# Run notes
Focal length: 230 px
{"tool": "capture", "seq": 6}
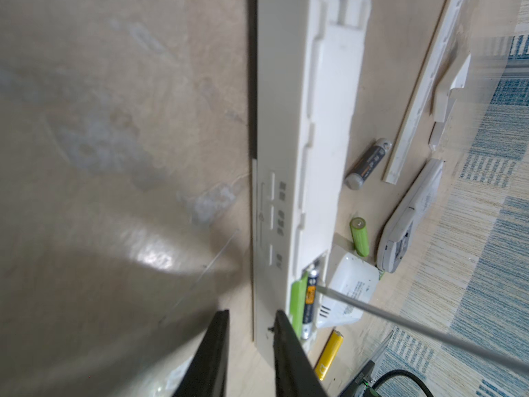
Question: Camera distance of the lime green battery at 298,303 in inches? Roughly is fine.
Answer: 4 inches

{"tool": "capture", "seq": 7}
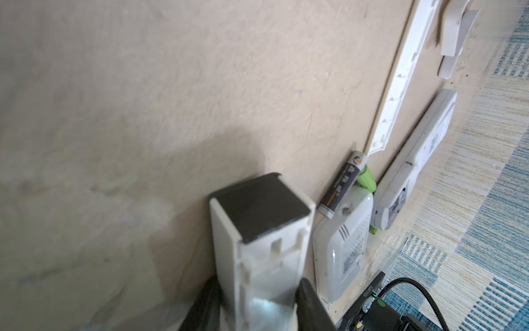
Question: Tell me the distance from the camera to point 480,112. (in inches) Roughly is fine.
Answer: 22 inches

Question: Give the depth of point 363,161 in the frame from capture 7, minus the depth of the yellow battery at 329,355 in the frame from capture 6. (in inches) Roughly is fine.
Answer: -4 inches

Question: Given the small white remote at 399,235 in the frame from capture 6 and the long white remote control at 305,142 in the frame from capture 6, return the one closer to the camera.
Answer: the long white remote control

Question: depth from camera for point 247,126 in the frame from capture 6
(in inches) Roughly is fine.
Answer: 3 inches

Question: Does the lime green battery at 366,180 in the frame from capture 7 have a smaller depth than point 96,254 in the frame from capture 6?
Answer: no

